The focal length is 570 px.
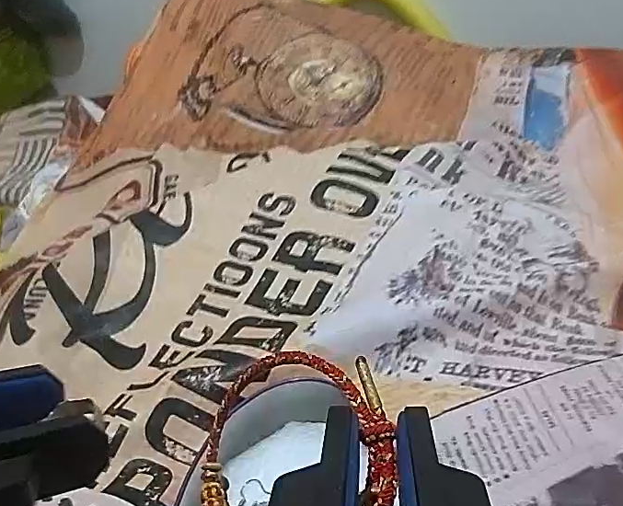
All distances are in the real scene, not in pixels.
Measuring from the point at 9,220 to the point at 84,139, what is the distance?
317 mm

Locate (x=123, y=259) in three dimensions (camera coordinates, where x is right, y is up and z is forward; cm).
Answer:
(-11.2, -0.3, 32.8)

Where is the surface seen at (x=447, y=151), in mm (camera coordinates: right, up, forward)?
(101, 77, 415)

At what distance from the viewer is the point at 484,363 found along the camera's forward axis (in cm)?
25.9

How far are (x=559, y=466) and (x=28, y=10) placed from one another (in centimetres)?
172.4

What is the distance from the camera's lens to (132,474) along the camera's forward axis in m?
0.229

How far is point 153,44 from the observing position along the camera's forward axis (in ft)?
2.123

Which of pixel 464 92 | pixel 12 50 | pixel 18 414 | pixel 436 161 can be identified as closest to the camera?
pixel 18 414

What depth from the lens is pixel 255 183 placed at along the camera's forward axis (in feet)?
1.199

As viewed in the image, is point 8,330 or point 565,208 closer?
point 8,330

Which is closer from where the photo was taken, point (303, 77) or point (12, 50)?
point (303, 77)

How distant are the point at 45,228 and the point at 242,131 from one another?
0.227m

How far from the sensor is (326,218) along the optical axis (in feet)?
1.112

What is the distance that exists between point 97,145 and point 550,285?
495 mm

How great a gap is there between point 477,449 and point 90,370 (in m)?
0.191

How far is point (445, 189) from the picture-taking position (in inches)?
13.69

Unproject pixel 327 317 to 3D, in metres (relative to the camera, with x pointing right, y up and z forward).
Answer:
(0.008, -0.032, 0.278)

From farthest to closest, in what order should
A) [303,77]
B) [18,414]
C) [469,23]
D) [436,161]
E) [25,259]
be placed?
[469,23] → [303,77] → [25,259] → [436,161] → [18,414]

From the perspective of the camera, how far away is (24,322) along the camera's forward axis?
0.291m

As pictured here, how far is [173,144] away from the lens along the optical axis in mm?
532

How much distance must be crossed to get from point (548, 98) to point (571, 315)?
1.298 ft

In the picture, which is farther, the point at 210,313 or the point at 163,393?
the point at 210,313

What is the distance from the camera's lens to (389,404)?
0.246 meters
